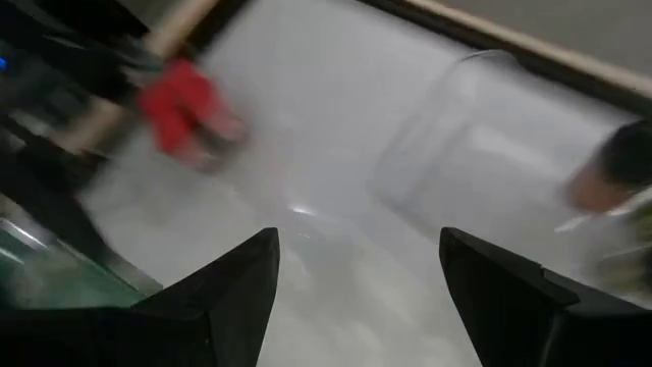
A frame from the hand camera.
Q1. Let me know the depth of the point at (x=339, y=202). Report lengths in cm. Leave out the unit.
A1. 42.1

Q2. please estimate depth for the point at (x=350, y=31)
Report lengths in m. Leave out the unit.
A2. 0.509

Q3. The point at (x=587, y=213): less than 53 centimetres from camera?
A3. Yes.

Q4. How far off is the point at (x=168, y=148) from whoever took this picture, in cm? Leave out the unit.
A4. 44.3

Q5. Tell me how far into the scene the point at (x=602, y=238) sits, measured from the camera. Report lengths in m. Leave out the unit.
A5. 0.312

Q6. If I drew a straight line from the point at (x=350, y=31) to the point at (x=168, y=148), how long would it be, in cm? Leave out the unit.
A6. 31.9

